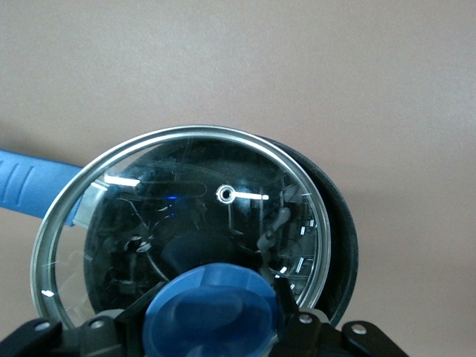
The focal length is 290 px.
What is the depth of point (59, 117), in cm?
23.6
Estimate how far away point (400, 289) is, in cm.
28.0
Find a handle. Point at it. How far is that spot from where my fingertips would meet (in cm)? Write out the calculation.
Where the fingertips would meet: pixel (222, 290), depth: about 16.4 cm
Handle: pixel (30, 182), depth: about 16.3 cm
Ahead = object depth - fingertip depth = 16.3 - 16.4 = -0.1 cm
Right of the fingertips: about -11.0 cm
Down from the fingertips: about -6.2 cm
Total distance = sqrt(ahead^2 + right^2 + down^2) = sqrt((-0.1)^2 + (-11.0)^2 + (-6.2)^2) = 12.6 cm
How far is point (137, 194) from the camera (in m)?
0.165
